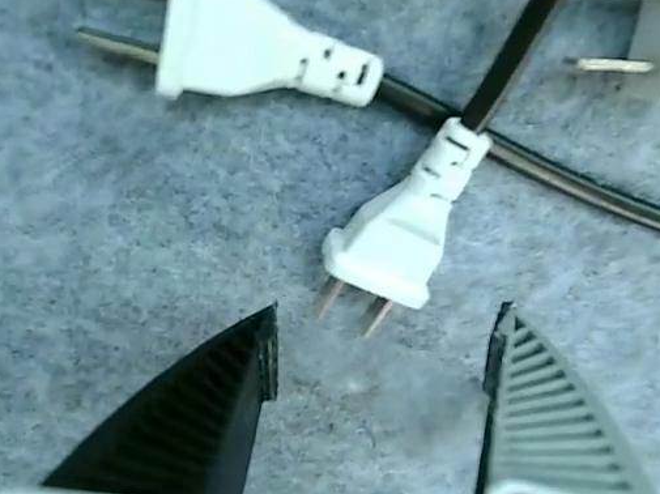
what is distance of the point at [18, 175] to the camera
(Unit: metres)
It's roughly 0.12 m from the lens.
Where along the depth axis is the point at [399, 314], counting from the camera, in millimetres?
Roughly 144 mm.
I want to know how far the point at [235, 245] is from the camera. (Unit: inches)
5 in or so.
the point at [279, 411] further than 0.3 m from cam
No
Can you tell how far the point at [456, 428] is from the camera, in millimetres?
Maybe 165 mm.
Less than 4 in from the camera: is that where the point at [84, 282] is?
No
